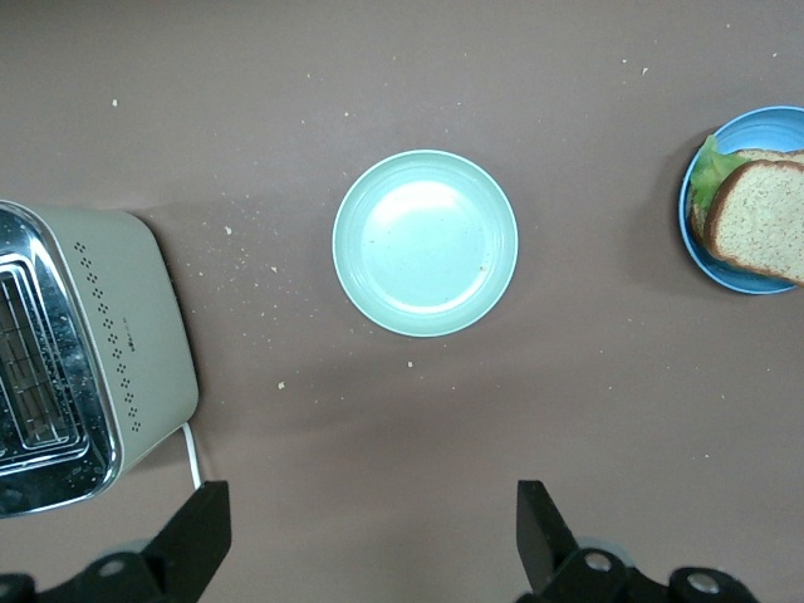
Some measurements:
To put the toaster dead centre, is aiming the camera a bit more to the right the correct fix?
No
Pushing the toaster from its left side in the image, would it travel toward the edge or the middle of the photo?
The middle
